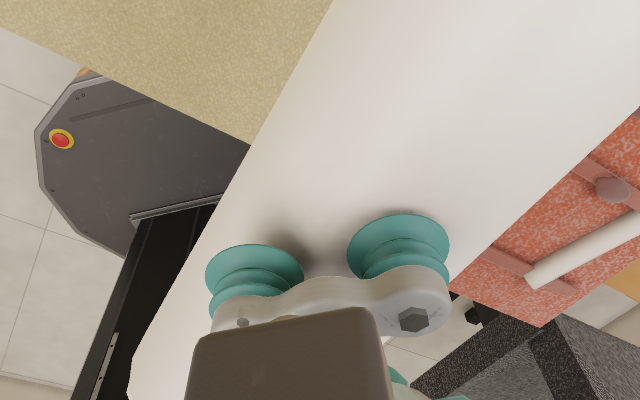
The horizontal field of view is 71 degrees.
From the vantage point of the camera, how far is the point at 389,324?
128mm

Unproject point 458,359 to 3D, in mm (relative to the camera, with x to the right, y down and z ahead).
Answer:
(342, 393, 1114)

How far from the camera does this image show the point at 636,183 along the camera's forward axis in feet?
1.493

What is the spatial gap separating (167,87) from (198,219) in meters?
0.673

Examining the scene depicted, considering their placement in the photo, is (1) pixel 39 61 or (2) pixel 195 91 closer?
(2) pixel 195 91

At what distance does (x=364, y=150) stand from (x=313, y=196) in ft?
0.081

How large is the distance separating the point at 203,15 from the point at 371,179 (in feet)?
0.847

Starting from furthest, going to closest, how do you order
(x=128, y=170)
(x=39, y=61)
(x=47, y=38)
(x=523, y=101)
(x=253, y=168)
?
(x=39, y=61) → (x=128, y=170) → (x=47, y=38) → (x=253, y=168) → (x=523, y=101)

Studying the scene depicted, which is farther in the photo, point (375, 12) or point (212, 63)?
point (212, 63)

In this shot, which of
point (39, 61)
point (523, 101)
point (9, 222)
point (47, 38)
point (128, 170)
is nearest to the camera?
point (523, 101)

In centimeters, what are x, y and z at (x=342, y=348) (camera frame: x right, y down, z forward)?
(0.3, 2.3, 6.9)

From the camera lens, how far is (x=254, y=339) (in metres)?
0.074

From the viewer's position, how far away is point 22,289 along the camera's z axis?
158.3 cm

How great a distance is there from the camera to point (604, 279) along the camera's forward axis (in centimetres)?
54.6

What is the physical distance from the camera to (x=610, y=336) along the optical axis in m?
1.122

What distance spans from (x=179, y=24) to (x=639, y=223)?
1.580 ft

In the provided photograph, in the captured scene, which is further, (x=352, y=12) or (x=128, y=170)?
(x=128, y=170)

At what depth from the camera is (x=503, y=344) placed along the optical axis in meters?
1.017

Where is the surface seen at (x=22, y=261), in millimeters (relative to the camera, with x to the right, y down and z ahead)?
(-988, 204, 1501)

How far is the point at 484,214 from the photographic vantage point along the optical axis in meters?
0.141

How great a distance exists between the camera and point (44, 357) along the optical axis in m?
1.837

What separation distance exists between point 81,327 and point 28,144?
82.0cm

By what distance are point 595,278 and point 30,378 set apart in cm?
219.0
